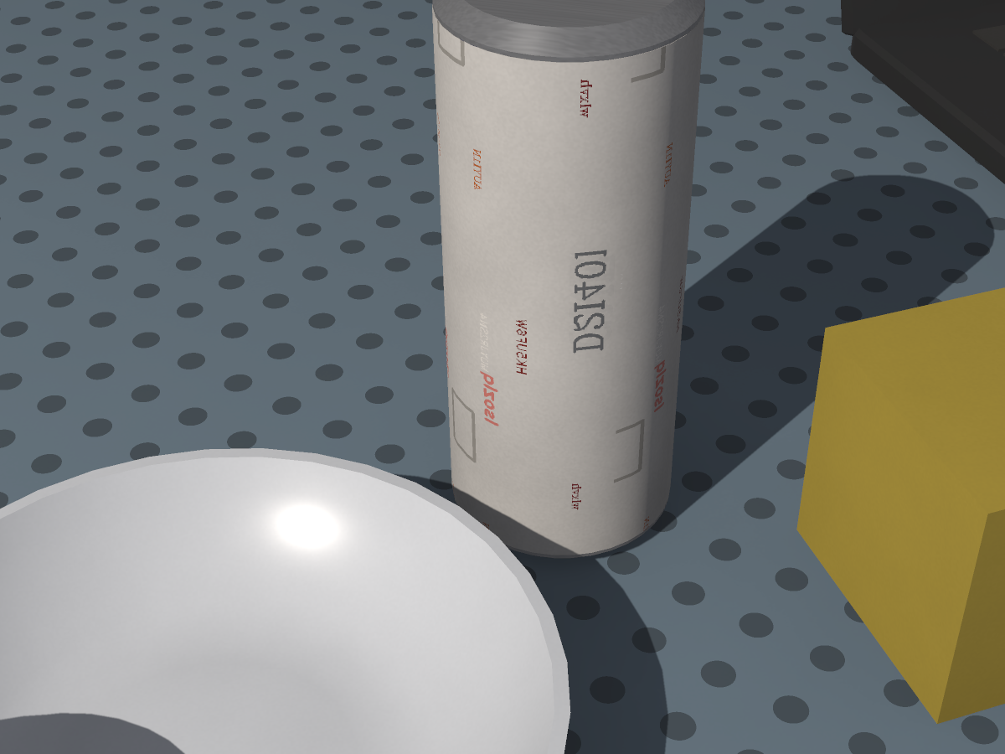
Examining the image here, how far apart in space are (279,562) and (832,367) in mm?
129

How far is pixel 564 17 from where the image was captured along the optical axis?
288 millimetres

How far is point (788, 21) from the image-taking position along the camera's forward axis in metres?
0.595

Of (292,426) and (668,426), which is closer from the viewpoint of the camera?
(668,426)

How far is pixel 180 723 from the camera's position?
12.73 inches

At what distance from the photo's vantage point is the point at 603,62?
11.21 inches

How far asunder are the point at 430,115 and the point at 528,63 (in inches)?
10.13

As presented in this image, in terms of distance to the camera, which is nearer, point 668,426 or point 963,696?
point 963,696

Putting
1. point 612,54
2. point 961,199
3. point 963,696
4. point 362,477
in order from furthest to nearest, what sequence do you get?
point 961,199, point 362,477, point 963,696, point 612,54

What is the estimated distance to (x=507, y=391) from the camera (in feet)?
1.098

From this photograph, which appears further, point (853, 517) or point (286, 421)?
point (286, 421)

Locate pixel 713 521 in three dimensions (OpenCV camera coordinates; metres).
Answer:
(0.051, 0.035, 0.376)

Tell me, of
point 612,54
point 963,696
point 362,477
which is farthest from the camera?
point 362,477

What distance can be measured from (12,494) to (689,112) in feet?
0.638

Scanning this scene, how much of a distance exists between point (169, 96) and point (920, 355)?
31.8 cm

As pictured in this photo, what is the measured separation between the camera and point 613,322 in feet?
1.056

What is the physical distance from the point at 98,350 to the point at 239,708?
0.143 metres

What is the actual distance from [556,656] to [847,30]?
0.338 metres

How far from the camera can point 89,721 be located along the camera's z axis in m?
0.324

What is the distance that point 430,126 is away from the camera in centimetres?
53.2

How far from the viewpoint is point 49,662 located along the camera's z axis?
33.3 centimetres

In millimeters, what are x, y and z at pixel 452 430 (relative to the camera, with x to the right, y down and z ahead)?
(-12, 12, 362)

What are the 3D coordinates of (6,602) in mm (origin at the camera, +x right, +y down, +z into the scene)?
(-106, 48, 334)
